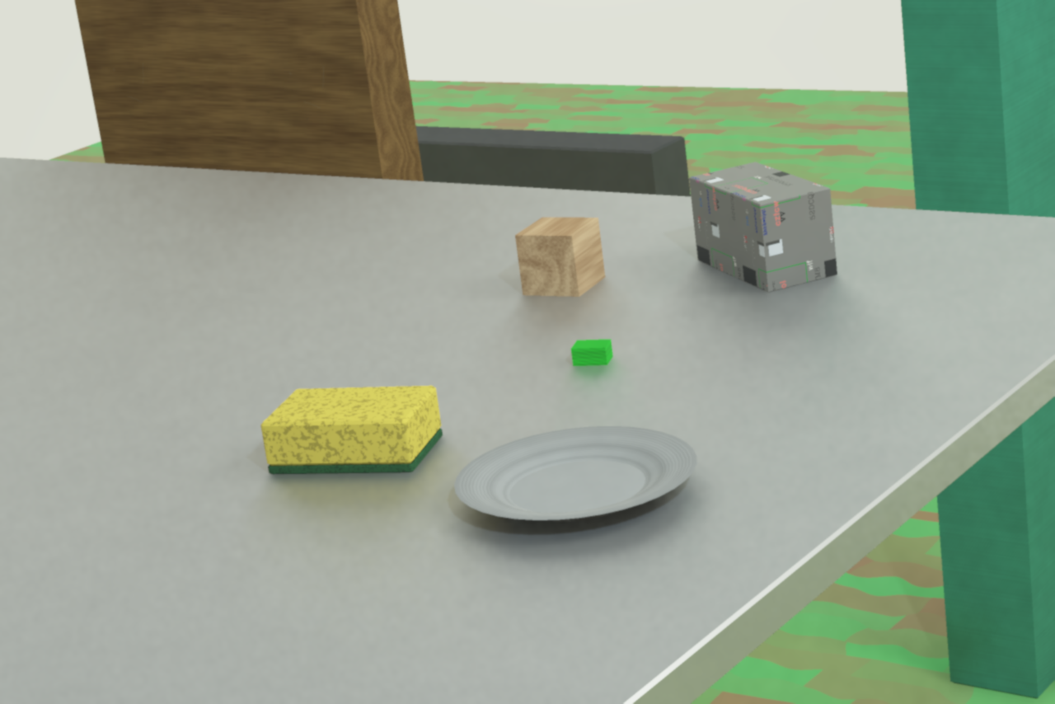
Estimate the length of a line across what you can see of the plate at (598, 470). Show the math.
Real span ≈ 15.5 cm
Edge pixels: (455, 491), (695, 457)
Span in pixels = √((695 − 455)² + (491 − 457)²) = 242 px
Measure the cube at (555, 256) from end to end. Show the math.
Real span ≈ 7.1 cm
Edge pixels: (518, 261), (602, 251)
Span in pixels = √((602 − 518)² + (261 − 251)²) = 85 px
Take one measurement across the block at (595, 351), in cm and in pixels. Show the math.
Real span ≈ 3.0 cm
Edge pixels: (571, 353), (611, 351)
Span in pixels = √((611 − 571)² + (353 − 351)²) = 40 px
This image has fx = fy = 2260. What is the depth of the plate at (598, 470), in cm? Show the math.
Depth = focal length × real span ÷ span in pixels = 2260 × 15.5 ÷ 242 = 144.8 cm
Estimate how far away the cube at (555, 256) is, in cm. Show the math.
Depth = focal length × real span ÷ span in pixels = 2260 × 7.1 ÷ 85 = 188.8 cm
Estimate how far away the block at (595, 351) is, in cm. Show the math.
Depth = focal length × real span ÷ span in pixels = 2260 × 3.0 ÷ 40 = 169.5 cm
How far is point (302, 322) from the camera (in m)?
1.88
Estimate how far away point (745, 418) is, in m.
1.54
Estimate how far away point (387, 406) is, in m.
1.54
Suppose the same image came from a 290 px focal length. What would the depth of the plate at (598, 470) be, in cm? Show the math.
Depth = focal length × real span ÷ span in pixels = 290 × 15.5 ÷ 242 = 18.6 cm
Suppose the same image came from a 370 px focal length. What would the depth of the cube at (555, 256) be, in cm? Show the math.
Depth = focal length × real span ÷ span in pixels = 370 × 7.1 ÷ 85 = 30.9 cm
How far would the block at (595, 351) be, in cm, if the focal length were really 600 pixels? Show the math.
Depth = focal length × real span ÷ span in pixels = 600 × 3.0 ÷ 40 = 45.0 cm
